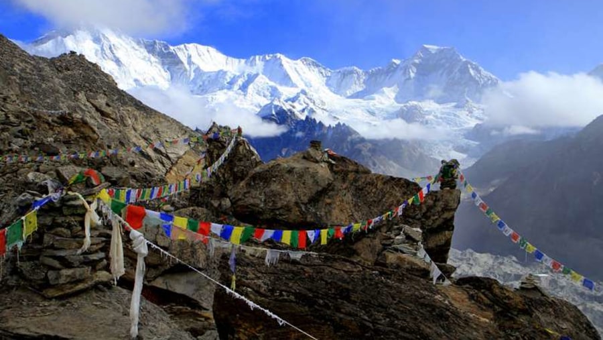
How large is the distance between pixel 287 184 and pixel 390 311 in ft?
29.8

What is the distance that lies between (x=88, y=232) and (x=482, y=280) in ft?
40.7

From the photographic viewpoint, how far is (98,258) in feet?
34.5

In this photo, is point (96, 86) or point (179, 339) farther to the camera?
point (96, 86)

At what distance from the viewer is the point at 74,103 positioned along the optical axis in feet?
151

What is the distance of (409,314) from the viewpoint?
12.3 meters

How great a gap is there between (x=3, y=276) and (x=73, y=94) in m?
44.7

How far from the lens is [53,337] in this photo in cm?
864

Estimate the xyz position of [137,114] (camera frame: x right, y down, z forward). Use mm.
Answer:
(-21957, -7423, 55656)

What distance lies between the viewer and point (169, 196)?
24.0 metres

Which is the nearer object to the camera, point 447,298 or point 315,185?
point 447,298

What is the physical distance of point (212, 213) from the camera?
20844mm

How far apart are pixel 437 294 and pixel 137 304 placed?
8.95 m

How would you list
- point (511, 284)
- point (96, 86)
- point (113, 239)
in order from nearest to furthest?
point (113, 239), point (511, 284), point (96, 86)

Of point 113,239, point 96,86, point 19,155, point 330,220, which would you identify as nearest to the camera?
point 113,239

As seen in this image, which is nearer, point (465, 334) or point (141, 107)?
point (465, 334)

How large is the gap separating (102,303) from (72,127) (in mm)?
27684

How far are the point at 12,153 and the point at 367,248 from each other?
2230 centimetres

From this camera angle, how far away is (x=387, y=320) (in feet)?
39.4

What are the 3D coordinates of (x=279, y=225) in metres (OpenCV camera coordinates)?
(-1.03, 2.55, 19.09)

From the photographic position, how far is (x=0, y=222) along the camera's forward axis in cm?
1062

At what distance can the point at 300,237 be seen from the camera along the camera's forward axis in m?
15.0

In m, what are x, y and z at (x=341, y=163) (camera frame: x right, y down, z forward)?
(2.16, -0.33, 22.64)
